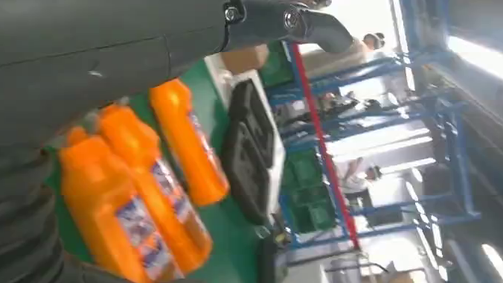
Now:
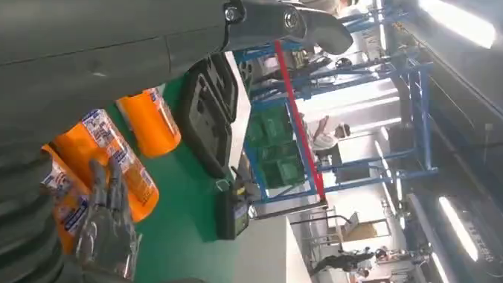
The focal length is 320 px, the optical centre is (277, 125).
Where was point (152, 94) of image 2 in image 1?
[204, 146]
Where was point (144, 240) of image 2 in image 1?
out of view
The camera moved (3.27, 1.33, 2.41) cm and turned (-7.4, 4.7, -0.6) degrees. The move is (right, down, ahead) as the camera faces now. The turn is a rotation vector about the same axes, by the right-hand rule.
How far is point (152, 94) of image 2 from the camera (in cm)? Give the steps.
In image 1: (204, 146)
Lens distortion: small
Without the rotation = (204, 146) rotated by (7.4, -4.7, 0.6) degrees = (176, 104)
Parallax in x = 176 − 152 = 24 px
Pixels from centre = 176 − 277 = -101 px
Depth = (focal length × move right − pixels from centre × move ahead) / parallax = (320 × 3.27 − (-101) × 2.41) / 24 = (1046.4 − (-243.41)) / 24 = 1289.81 / 24 = 53.7 cm
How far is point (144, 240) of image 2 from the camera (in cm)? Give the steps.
In image 1: out of view, so can't triangulate
Depth ≈ 51.7 cm
